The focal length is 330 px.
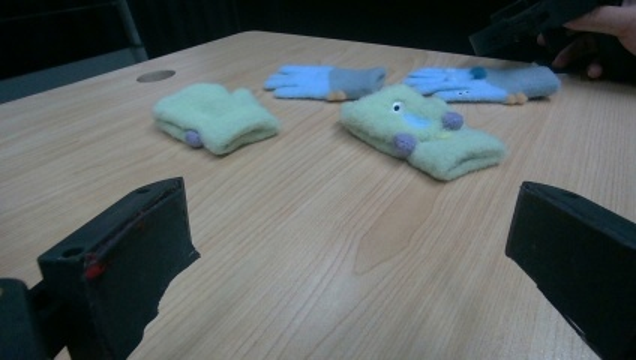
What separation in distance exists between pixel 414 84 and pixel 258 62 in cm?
22.6

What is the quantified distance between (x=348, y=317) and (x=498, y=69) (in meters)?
0.31

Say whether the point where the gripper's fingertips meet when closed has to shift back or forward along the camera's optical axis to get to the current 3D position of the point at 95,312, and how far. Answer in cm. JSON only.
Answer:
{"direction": "back", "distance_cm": 5.6}

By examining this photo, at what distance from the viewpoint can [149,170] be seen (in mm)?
241

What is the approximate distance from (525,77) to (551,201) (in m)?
0.28

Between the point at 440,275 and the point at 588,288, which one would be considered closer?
the point at 588,288

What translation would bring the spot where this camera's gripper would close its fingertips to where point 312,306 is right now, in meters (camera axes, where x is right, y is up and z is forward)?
(-0.012, -0.049, 0.029)

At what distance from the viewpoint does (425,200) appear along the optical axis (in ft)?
0.63

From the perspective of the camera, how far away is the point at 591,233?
2.64 inches

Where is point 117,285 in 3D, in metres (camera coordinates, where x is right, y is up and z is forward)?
(-0.038, -0.020, 0.062)

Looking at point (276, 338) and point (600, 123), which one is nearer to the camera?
point (276, 338)

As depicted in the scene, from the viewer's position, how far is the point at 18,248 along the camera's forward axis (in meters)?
0.18

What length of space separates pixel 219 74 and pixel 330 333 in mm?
371

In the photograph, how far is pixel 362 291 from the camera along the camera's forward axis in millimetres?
146

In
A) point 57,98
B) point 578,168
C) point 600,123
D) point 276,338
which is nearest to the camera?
point 276,338

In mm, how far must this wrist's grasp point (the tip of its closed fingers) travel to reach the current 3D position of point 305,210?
83

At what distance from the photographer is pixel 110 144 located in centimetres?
27.8

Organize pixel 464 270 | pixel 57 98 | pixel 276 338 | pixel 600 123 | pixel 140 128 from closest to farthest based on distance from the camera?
pixel 276 338, pixel 464 270, pixel 600 123, pixel 140 128, pixel 57 98

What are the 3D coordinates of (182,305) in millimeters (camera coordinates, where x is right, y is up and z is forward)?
(-61, -57, 146)

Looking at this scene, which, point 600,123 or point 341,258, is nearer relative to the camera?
point 341,258

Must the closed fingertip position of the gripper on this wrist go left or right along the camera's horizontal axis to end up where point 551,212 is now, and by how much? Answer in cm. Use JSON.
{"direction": "right", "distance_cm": 4.6}

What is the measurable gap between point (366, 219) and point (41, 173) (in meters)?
0.25

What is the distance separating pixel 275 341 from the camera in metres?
0.13

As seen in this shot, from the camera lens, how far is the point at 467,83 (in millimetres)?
311

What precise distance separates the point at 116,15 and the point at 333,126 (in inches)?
62.00

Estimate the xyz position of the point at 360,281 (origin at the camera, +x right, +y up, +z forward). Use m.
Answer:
(0.021, -0.047, 0.151)

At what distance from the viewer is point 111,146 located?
0.907 ft
